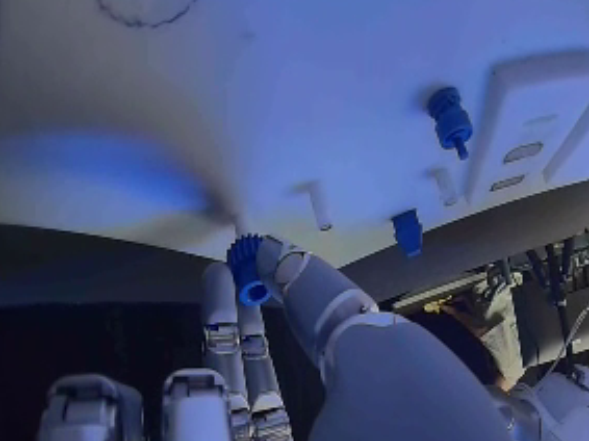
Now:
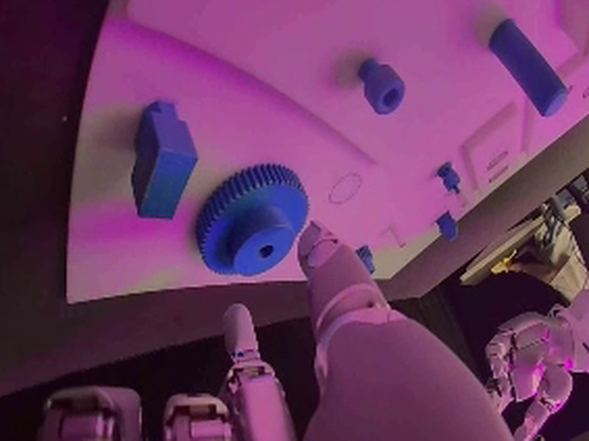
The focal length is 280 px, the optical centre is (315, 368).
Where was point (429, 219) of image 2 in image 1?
[386, 213]
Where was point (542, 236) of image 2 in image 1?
[481, 290]
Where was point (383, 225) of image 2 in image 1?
[301, 174]
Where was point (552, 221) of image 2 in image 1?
[497, 280]
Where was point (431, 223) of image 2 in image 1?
[387, 220]
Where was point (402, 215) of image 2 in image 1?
[343, 171]
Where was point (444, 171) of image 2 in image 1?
[450, 106]
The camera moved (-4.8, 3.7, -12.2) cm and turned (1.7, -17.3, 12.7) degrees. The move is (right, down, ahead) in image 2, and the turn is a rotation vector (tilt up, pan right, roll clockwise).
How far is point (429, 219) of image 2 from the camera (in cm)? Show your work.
Same point in image 1: (386, 213)
Lens distortion: too large to triangulate
Estimated depth ≈ 27.6 cm
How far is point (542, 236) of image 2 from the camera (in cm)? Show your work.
Same point in image 1: (481, 290)
Lens distortion: too large to triangulate
Estimated depth ≈ 131.5 cm
